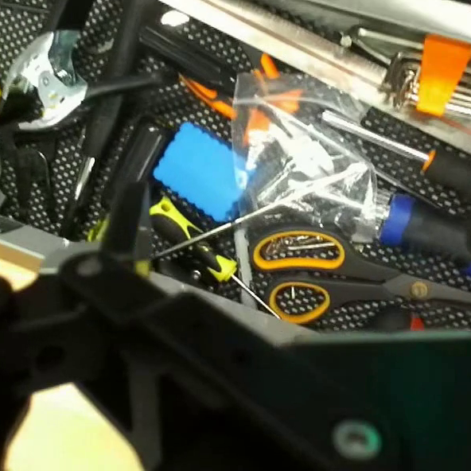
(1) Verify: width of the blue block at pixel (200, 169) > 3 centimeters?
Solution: yep
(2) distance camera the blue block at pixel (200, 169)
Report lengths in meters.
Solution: 0.428 meters
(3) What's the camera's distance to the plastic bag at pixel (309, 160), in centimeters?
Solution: 40.8 centimeters
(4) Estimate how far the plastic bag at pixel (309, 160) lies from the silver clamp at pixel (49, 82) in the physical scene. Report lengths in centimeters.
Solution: 20.2 centimeters
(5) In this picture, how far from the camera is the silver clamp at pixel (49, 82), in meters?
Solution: 0.438 meters
